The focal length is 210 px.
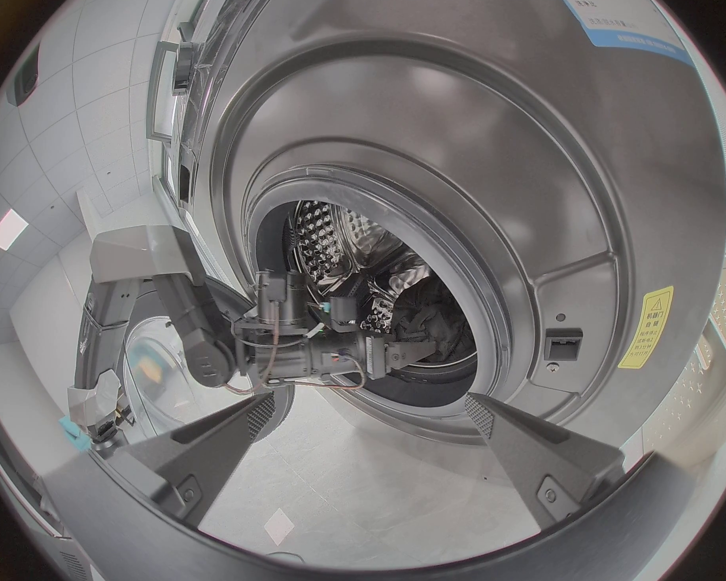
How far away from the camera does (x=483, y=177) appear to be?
0.239 ft

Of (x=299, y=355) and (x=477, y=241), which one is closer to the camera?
(x=477, y=241)

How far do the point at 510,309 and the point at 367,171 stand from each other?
0.111m

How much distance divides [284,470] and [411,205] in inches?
33.92

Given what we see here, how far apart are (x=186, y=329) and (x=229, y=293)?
0.155 m

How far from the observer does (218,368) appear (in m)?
0.183

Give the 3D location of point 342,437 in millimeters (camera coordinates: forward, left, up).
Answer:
(597, 68, -491)

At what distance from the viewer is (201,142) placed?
0.153 m

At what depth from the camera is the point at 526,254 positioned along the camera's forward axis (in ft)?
0.265

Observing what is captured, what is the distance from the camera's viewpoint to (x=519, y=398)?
13.0 cm

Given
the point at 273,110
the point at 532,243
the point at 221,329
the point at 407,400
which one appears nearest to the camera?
the point at 532,243

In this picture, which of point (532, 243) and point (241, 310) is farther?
point (241, 310)

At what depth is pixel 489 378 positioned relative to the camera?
0.137 meters

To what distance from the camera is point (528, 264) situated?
8.3 cm

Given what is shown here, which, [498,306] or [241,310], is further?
[241,310]

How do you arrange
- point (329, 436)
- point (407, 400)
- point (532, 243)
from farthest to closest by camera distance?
1. point (329, 436)
2. point (407, 400)
3. point (532, 243)

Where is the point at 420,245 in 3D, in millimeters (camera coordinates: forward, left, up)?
(111, -32, 25)

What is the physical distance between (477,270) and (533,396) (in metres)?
0.119

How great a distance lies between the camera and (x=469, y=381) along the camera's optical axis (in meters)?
0.217

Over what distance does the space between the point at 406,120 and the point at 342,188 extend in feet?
0.175

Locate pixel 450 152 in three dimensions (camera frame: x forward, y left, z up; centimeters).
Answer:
(7.4, -3.7, 5.9)

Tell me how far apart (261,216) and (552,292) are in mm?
227

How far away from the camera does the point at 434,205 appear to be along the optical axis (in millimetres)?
95
